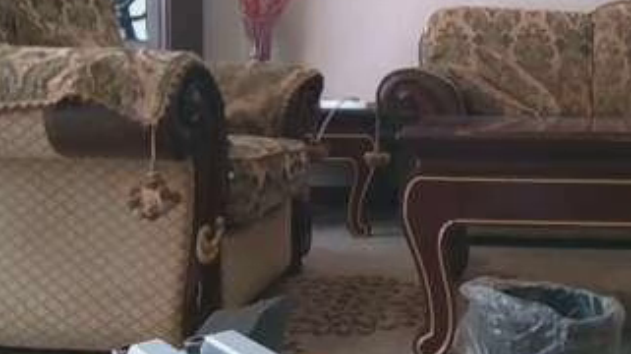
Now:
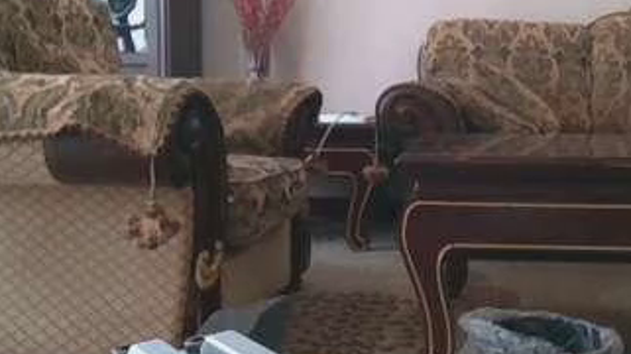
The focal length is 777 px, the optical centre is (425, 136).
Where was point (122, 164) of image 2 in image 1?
[123, 136]
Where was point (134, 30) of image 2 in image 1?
[135, 21]
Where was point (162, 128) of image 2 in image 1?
[163, 99]
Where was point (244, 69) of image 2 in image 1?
[245, 56]
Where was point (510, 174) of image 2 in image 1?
[511, 148]
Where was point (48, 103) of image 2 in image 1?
[48, 74]
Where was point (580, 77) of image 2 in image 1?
[582, 65]
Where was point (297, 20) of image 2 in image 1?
[299, 9]
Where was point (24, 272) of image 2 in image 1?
[24, 246]
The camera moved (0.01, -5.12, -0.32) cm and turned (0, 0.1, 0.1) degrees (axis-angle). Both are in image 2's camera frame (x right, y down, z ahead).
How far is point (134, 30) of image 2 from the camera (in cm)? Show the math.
In image 1: (135, 21)
Lens distortion: small
With the camera's turn undone = (135, 21) rotated by (0, -0.1, -0.1) degrees = (133, 21)
Parallax in y = 21 − 30 = -9 px, too small to triangulate
Depth by eye ≈ 345.8 cm
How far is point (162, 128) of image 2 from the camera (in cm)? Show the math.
In image 1: (163, 99)
Lens distortion: small
With the camera's turn undone = (163, 99) rotated by (0, -0.1, -0.1) degrees = (161, 99)
Parallax in y = 99 − 128 = -29 px
Pixels from centre = 99 − 136 = -37 px
Depth = (focal length × move down − pixels from centre × move ahead) ÷ parallax = (777 × (-5.12) − (-37) × (-0.32)) ÷ (-29) = (-3978.24 − 11.84) ÷ (-29) = -3990.08 ÷ (-29) = 137.6 cm
